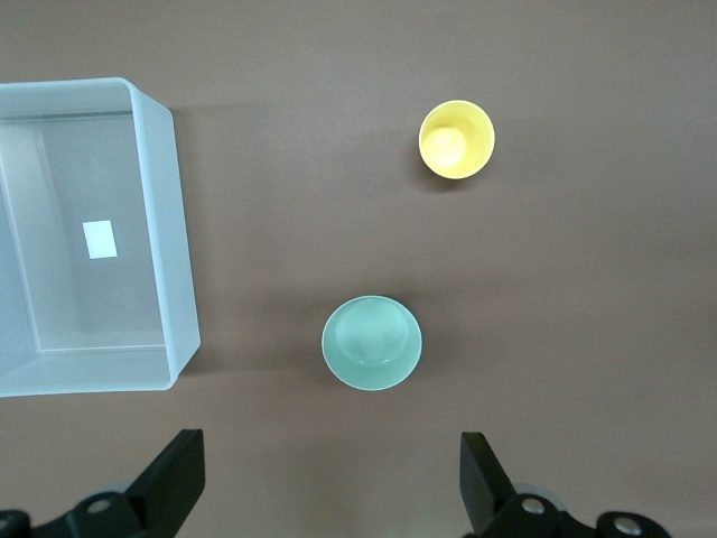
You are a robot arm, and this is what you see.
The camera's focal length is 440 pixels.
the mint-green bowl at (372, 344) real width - 125 mm
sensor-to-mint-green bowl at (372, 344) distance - 576 mm
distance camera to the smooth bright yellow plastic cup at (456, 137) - 515 mm
